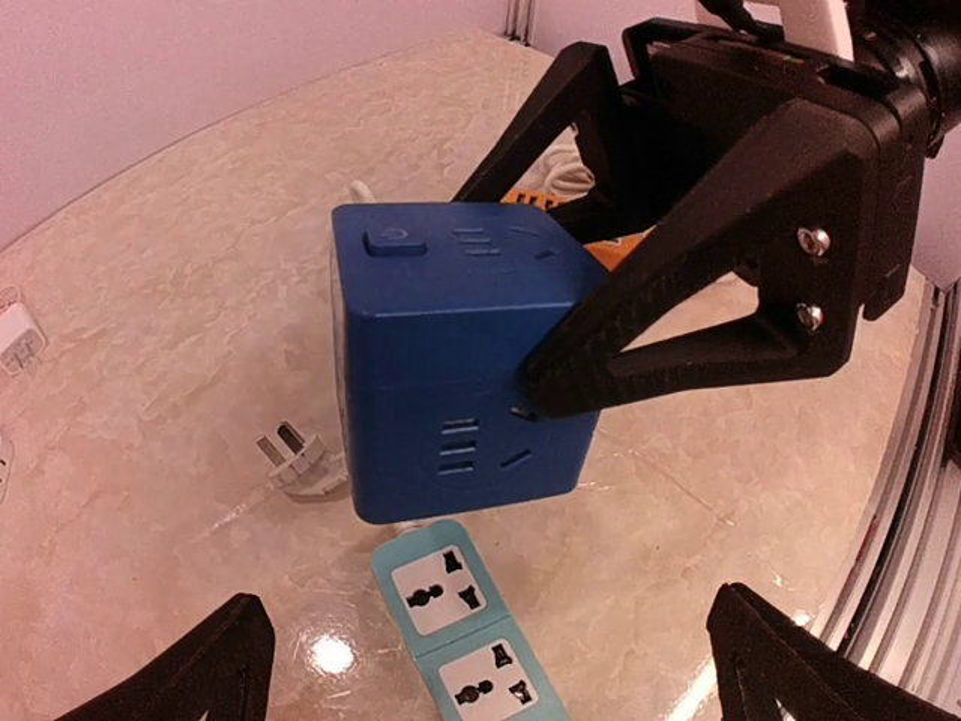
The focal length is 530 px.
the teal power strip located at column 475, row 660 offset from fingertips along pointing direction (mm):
65
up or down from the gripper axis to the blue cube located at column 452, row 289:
up
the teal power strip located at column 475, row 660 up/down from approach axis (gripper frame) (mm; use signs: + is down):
120
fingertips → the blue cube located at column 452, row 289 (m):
0.065
